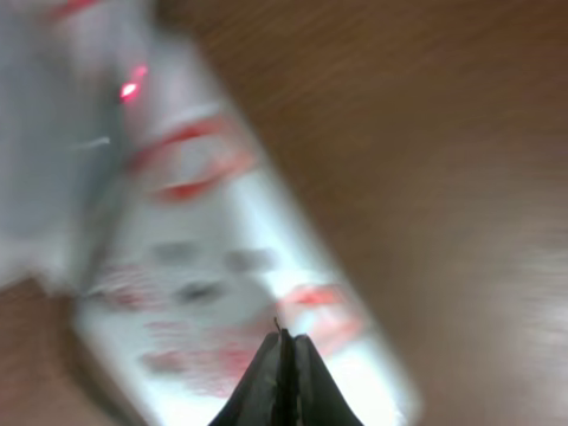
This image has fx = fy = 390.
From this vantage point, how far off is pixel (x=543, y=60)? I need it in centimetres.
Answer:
10.8 centimetres
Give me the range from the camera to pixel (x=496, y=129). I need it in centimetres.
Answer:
11.3 centimetres
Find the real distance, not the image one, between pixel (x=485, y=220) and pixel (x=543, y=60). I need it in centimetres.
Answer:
4.9 centimetres
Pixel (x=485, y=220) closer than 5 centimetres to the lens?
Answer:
no
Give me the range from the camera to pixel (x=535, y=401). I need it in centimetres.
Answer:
12.5 centimetres
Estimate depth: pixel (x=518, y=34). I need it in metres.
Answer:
0.108 metres
